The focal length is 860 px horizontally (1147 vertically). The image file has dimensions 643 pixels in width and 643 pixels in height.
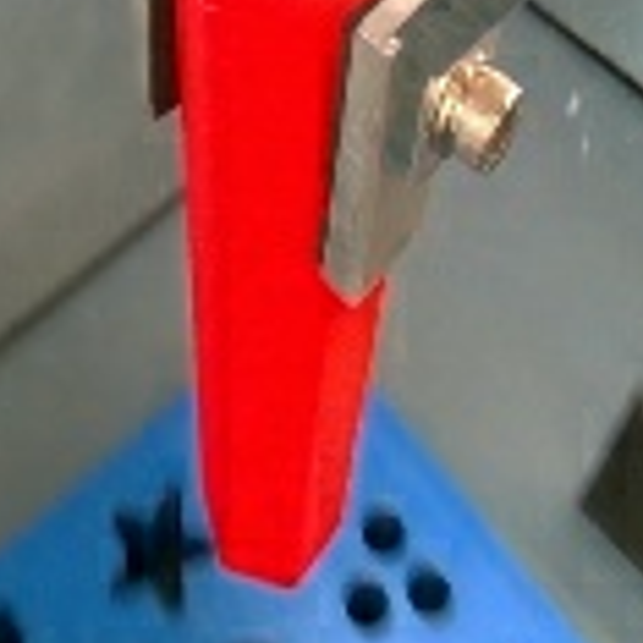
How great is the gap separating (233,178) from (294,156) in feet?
0.037

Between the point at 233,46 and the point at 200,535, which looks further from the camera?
the point at 200,535

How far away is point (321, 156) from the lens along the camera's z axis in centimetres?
13.4

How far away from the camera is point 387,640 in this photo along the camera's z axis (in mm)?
353

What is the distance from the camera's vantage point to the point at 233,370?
175 mm

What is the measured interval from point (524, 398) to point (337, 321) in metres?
0.338

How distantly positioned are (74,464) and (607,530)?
0.268 metres

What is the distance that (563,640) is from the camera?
1.192 feet

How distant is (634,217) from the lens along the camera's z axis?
22.00 inches

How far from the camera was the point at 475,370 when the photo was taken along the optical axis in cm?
48.6

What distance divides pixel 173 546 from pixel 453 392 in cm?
17.9

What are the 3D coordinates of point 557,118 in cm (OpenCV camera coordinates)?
(15.5, -10.2, 59.5)

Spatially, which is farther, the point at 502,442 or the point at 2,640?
the point at 502,442

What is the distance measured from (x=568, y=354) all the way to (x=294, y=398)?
0.353 meters

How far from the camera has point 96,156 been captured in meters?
0.480

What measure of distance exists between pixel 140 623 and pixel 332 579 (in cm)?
8.1

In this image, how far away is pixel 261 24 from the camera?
121 millimetres

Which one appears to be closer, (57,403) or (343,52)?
(343,52)

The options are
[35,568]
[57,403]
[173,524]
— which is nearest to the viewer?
[35,568]

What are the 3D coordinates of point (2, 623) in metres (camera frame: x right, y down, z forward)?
(-0.133, 0.095, 0.345)

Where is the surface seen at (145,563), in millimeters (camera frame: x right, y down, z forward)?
(-78, 80, 372)

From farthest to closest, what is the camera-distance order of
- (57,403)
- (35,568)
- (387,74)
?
(57,403), (35,568), (387,74)

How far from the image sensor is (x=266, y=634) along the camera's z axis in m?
0.348
